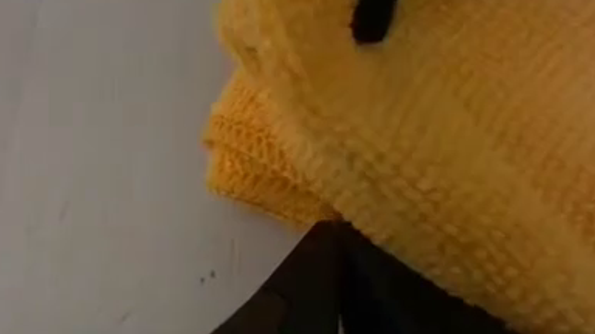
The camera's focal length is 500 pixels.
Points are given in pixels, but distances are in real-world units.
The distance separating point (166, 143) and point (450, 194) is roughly 7 cm.
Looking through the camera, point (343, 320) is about 9 cm away.
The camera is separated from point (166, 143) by 12 cm.
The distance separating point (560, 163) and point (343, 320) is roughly 5 cm.
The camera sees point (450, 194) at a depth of 9 cm.
